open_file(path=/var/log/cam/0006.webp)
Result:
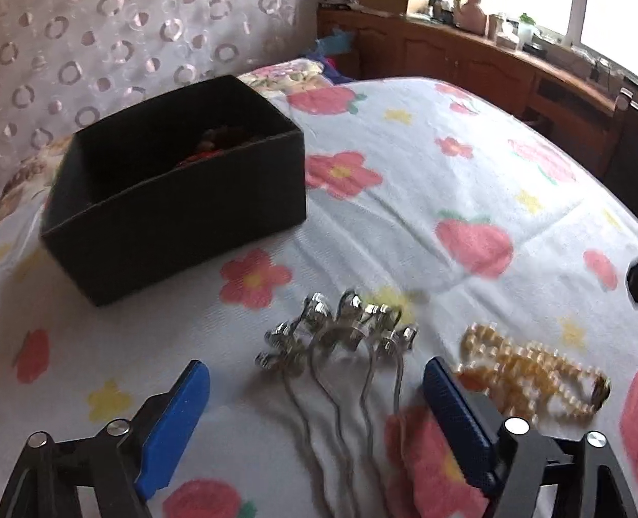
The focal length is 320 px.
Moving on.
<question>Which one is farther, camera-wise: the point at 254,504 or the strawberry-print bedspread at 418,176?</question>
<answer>The strawberry-print bedspread at 418,176 is the farther one.</answer>
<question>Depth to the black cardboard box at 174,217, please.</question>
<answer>Around 127 mm.</answer>
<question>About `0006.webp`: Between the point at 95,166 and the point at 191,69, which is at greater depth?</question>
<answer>Farther: the point at 191,69</answer>
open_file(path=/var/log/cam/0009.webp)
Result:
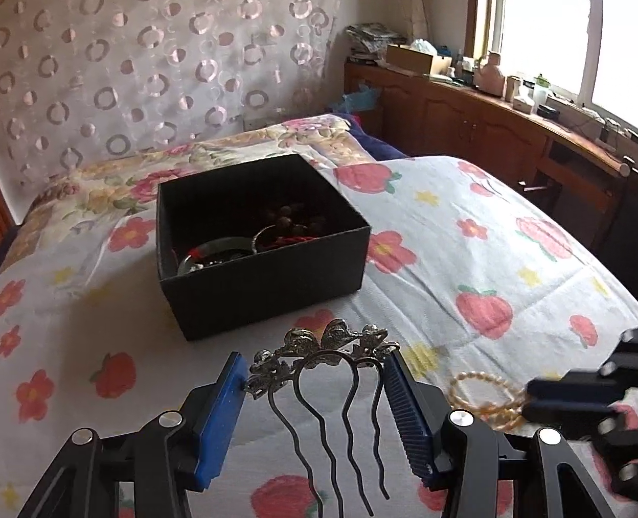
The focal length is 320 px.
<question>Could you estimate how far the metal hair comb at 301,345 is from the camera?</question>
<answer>Depth: 114 mm.</answer>
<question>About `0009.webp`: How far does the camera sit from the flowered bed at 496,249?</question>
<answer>The camera is 269 mm from the flowered bed at 496,249.</answer>
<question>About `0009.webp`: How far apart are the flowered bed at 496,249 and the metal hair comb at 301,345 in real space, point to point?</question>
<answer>About 239 mm, straight-line.</answer>
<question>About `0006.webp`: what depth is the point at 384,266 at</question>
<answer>The point at 384,266 sits about 153 mm away.</answer>
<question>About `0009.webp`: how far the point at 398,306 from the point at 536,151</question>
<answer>It comes to 1261 mm.</answer>
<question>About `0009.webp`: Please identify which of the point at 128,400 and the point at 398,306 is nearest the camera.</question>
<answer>The point at 128,400, by the look of it.</answer>
